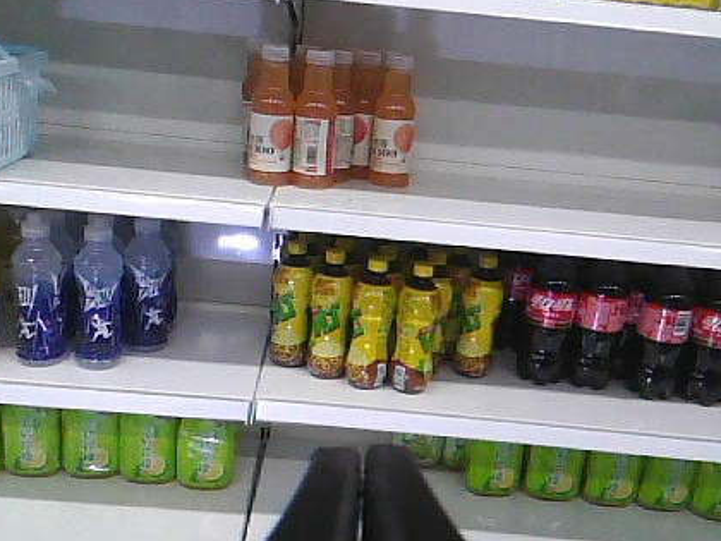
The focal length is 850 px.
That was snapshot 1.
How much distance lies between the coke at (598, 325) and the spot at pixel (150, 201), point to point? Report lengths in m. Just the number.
0.72
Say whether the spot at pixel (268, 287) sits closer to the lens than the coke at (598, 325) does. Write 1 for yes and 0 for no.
0
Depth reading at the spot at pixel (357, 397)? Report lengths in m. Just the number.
1.29
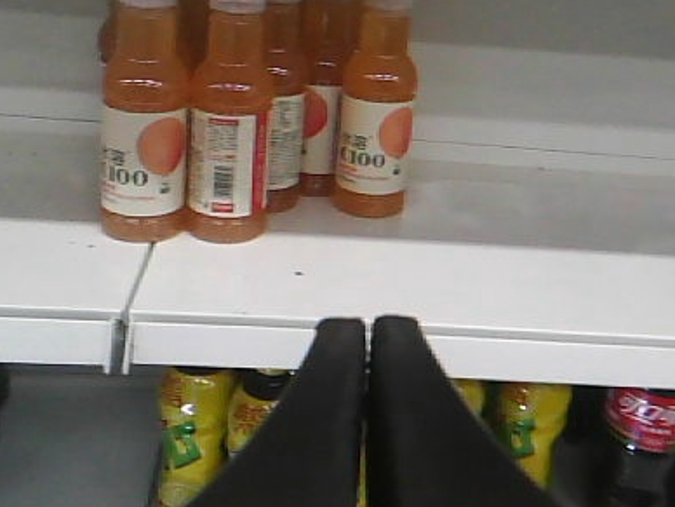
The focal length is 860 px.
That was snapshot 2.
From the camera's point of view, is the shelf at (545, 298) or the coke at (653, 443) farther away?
coke
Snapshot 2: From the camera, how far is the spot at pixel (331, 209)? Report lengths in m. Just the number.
0.76
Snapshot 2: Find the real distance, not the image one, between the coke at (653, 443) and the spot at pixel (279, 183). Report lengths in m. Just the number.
0.42
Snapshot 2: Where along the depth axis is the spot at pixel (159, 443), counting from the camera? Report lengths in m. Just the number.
0.94
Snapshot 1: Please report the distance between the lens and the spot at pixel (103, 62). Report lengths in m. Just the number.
1.44
